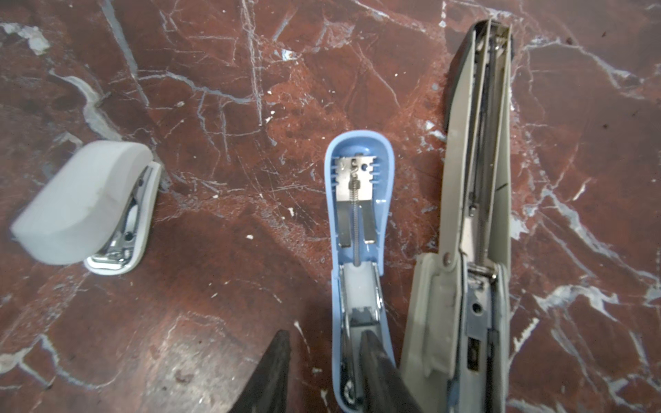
Operator: To bring the long grey stapler at (475, 179) horizontally closer to the blue stapler at (357, 214), is moving it rightward in the image the wrong way?
Robot: Yes
Operator: Working left-to-right across the frame, which of the blue stapler at (357, 214) and the long grey stapler at (475, 179) gets handled last, the blue stapler at (357, 214) or the long grey stapler at (475, 179)?
Robot: The long grey stapler
